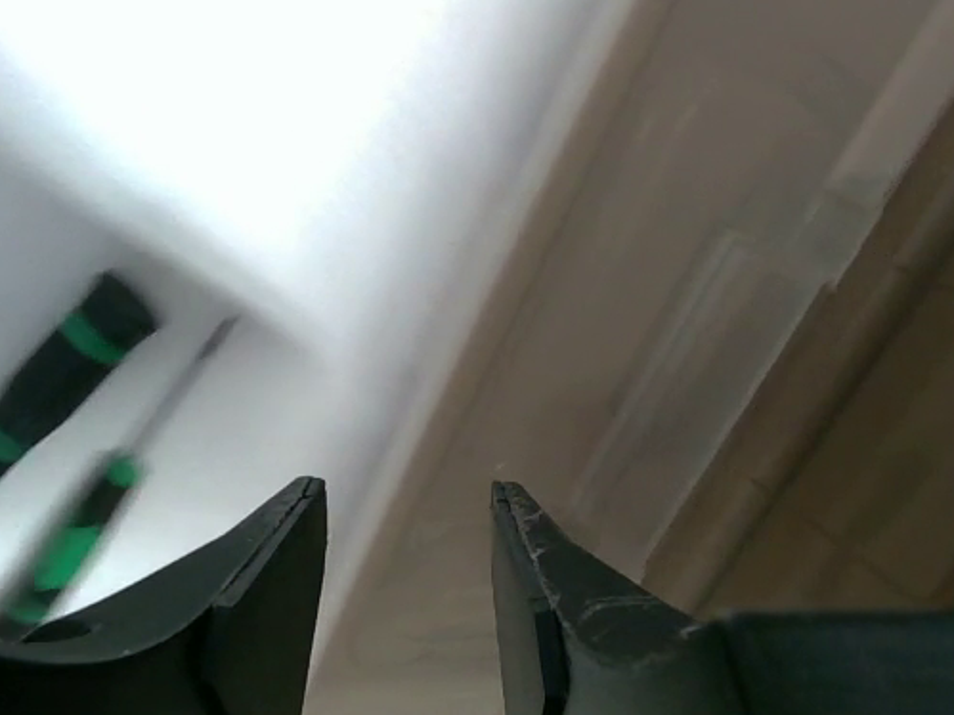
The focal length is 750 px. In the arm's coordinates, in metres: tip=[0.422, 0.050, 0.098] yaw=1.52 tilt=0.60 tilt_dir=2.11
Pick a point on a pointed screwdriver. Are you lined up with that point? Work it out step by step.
Pointed screwdriver: pixel (67, 547)
Spot straight below the gripper: (270, 333)
Gap right in the image: about -0.066 m
Gap up in the image: about -0.054 m
Image right, in the arm's axes = (cos(yaw), sin(yaw)) = (cos(1.52), sin(1.52)) = (0.051, 0.999)
Image up, in the arm's axes = (-sin(yaw), cos(yaw)) = (-0.999, 0.051)
Move = gap right * image right + gap up * image up = -0.066 * (0.051, 0.999) + (-0.054) * (-0.999, 0.051) = (0.051, -0.069) m
Goal = tip + move = (0.422, 0.050) + (0.051, -0.069) = (0.473, -0.019) m
Distance to move = sqrt(0.051^2 + (-0.069)^2) = 0.086 m
Lined up (within 0.02 m)? 0.086 >= 0.02, so no
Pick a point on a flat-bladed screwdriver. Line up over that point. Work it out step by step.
Flat-bladed screwdriver: pixel (109, 324)
Spot straight below the gripper: (270, 333)
Gap right in the image: about -0.041 m
Gap up in the image: about 0.018 m
Image right, in the arm's axes = (cos(yaw), sin(yaw)) = (cos(1.52), sin(1.52)) = (0.051, 0.999)
Image up, in the arm's axes = (-sin(yaw), cos(yaw)) = (-0.999, 0.051)
Move = gap right * image right + gap up * image up = -0.041 * (0.051, 0.999) + 0.018 * (-0.999, 0.051) = (-0.020, -0.040) m
Goal = tip + move = (0.422, 0.050) + (-0.020, -0.040) = (0.402, 0.010) m
Distance to move = sqrt((-0.020)^2 + (-0.040)^2) = 0.045 m
Lined up already (within 0.02 m)? 0.045 >= 0.02, so no
